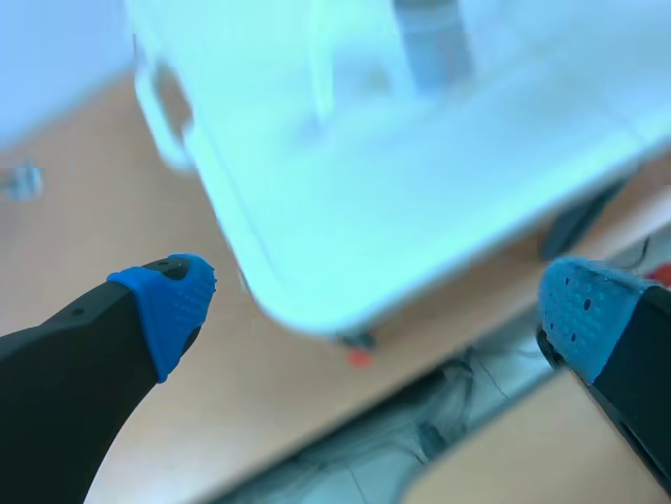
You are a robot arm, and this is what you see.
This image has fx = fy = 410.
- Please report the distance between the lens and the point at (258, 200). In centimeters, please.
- Its depth is about 32.1 cm.
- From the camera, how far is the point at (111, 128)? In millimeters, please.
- 707 mm.
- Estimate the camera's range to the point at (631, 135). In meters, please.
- It's roughly 0.269 m from the lens.
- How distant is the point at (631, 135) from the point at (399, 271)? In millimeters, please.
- roughly 177 mm
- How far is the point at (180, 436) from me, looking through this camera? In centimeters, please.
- It's 50.3 cm away.
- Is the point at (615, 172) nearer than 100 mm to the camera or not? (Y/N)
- N
